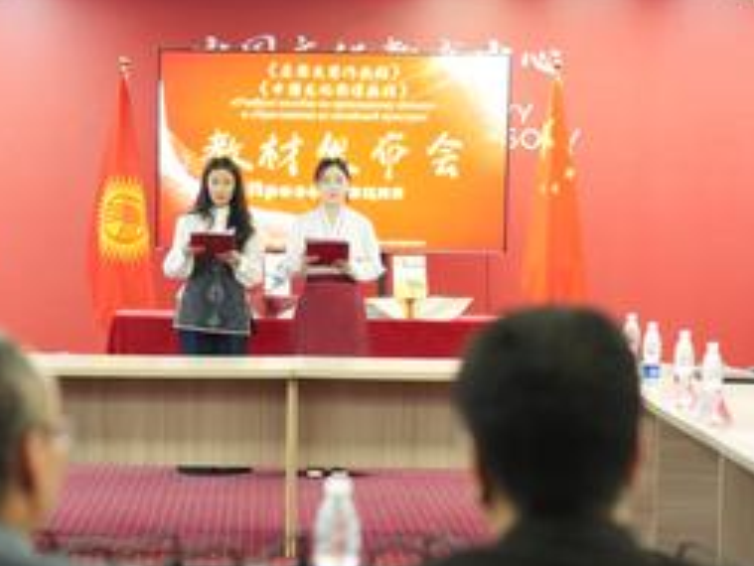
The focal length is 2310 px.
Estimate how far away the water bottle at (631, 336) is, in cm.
890.0
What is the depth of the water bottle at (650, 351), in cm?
820.0
